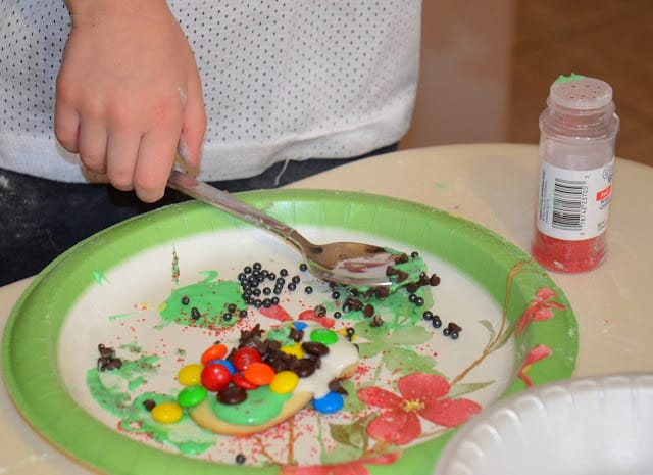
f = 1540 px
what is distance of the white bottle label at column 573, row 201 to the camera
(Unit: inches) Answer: 28.2
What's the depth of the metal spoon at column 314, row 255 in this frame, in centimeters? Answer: 75.4
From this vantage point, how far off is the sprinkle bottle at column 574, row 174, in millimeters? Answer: 713
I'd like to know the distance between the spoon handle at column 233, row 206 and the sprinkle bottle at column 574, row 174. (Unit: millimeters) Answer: 171
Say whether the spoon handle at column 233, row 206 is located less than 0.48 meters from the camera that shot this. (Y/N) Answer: N
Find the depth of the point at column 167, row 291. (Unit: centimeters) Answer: 74.7
